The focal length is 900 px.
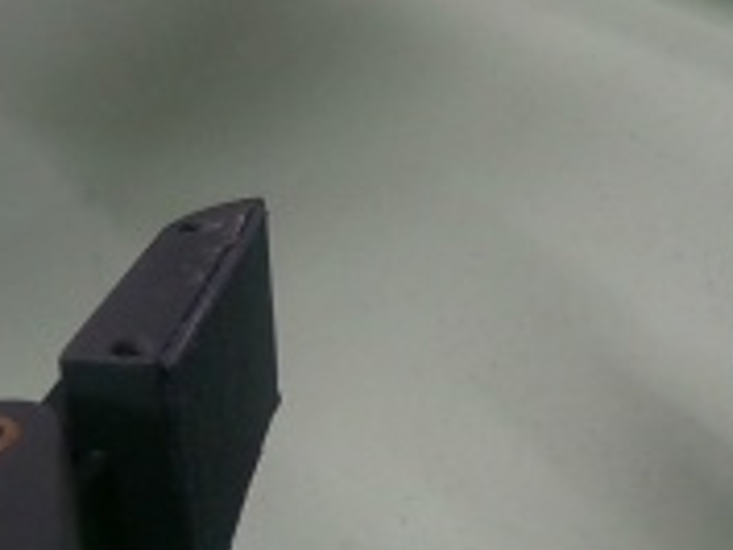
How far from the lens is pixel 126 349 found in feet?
0.254

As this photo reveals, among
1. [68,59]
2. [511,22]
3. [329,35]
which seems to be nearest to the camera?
[511,22]

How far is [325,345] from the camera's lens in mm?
165

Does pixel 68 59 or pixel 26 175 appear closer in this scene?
pixel 26 175

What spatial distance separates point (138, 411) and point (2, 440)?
11 millimetres

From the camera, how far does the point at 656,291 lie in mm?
145

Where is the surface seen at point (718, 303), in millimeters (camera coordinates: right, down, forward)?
(56, 5, 140)

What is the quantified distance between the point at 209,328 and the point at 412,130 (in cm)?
11.2

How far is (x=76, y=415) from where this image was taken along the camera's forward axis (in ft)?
0.250

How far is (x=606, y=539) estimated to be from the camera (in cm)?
12.6

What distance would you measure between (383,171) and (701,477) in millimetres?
88

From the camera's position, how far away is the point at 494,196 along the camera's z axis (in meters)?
0.169

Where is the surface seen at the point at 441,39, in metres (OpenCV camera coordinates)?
(0.017, -0.052, 0.198)

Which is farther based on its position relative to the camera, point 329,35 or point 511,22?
point 329,35

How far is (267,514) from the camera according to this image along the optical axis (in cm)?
15.0

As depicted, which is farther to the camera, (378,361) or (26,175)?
(26,175)

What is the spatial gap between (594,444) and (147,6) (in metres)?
0.177

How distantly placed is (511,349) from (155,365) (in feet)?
0.286

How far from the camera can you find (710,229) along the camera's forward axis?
148mm

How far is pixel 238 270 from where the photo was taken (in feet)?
0.305

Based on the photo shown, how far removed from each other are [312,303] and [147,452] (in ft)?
0.317

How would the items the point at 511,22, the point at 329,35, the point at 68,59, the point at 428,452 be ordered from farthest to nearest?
1. the point at 68,59
2. the point at 329,35
3. the point at 511,22
4. the point at 428,452

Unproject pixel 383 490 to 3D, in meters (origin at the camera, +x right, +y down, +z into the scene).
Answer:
(0.003, 0.035, 0.145)
